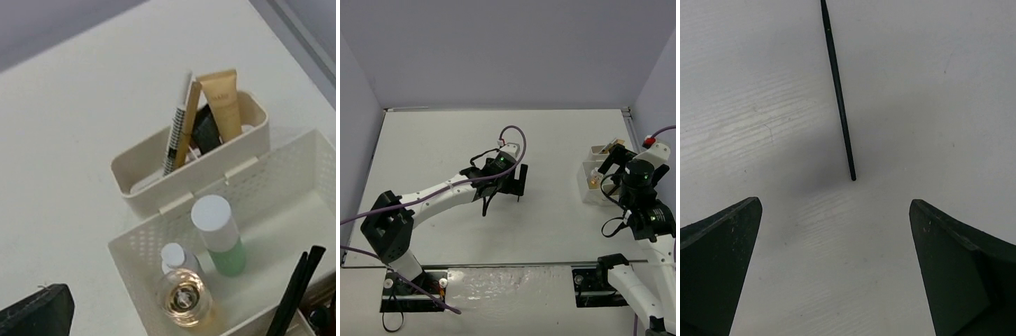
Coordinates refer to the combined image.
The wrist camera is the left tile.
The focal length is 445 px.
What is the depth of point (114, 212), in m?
0.479
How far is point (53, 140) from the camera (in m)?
0.532
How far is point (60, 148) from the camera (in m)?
0.525
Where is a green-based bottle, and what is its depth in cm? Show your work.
Position in the image: (223, 234)
Opposite edges: (203, 244), (237, 226)
Size in the image = sqrt((237 - 203)^2 + (244 - 226)^2) = 38 px
True size: about 3.0 cm
Distance = focal length * true size / size in the image = 445 * 3.0 / 38 = 35.1 cm
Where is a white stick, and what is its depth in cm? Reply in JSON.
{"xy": [178, 121], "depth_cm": 33.0}
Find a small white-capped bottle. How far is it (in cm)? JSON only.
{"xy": [174, 258], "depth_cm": 32.8}
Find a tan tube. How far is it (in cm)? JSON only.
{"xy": [223, 104], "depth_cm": 33.3}
